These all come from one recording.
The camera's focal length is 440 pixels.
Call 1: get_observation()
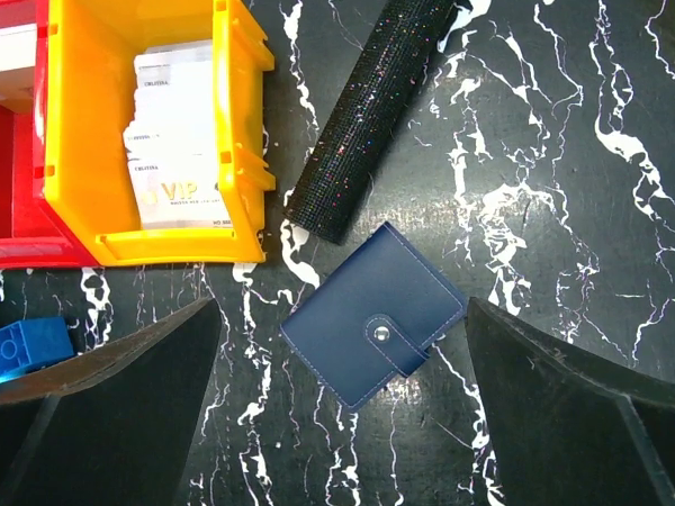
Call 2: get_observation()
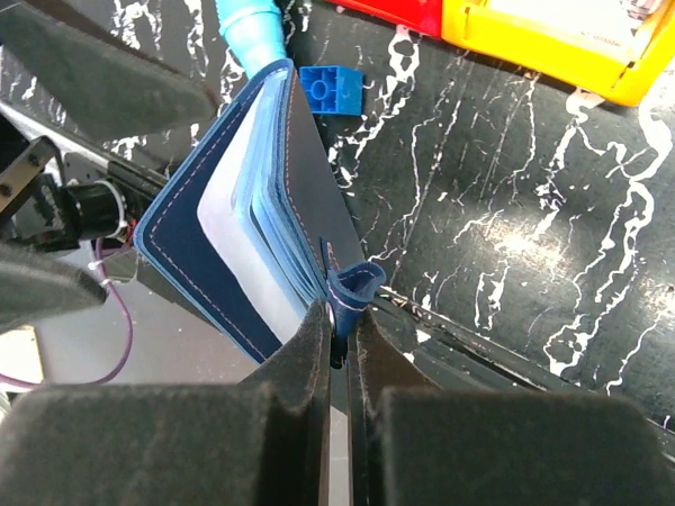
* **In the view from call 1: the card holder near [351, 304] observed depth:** 0.29 meters
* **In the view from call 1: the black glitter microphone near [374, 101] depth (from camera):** 0.27 meters
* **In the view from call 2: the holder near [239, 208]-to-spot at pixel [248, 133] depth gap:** 0.02 meters
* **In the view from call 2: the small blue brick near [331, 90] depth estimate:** 0.31 meters
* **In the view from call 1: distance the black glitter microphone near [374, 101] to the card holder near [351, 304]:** 0.13 meters
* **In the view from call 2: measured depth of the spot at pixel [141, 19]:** 0.44 meters
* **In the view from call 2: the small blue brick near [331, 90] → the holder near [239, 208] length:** 0.22 meters
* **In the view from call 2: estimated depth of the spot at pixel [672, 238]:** 0.26 meters
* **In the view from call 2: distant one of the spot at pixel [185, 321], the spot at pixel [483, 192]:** the spot at pixel [185, 321]
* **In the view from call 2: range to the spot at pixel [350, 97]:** 0.32 meters
